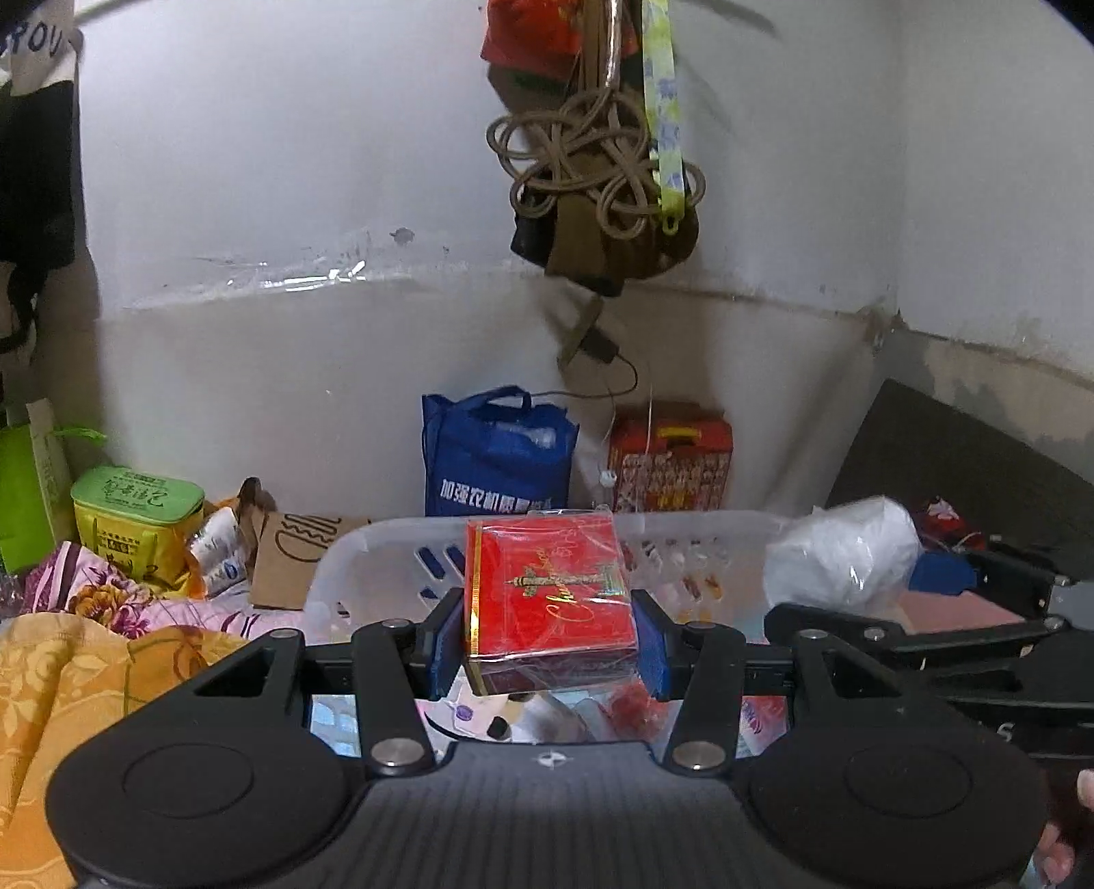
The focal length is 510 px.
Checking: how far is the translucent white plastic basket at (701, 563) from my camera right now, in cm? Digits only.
30.7
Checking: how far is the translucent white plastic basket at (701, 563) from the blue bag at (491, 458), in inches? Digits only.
21.3
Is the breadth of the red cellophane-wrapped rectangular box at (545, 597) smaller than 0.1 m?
Yes
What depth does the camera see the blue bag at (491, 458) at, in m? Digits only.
0.808
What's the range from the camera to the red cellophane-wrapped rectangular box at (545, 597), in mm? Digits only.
140
